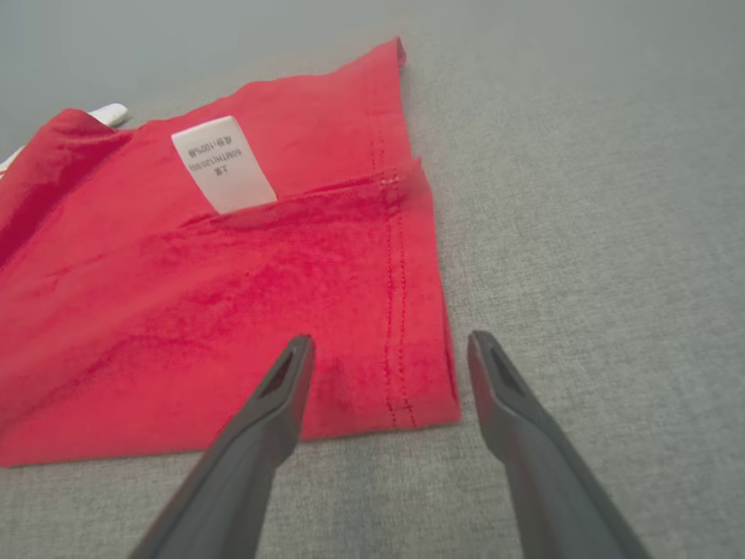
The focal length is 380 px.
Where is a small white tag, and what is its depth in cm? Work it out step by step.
Location: (212, 146)
Endpoints: (200, 124), (244, 207)
Size in pixels = sqrt((244 - 200)**2 + (207 - 124)**2) = 94 px
Real size ~ 3.3 cm
Distance from the camera = focal length * real size / size in pixels = 380 * 3.3 / 94 = 13.3 cm
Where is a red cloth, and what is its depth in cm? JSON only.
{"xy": [116, 305], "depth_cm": 15.6}
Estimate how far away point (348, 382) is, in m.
0.119
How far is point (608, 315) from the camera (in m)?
0.119
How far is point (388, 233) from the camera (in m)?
0.146
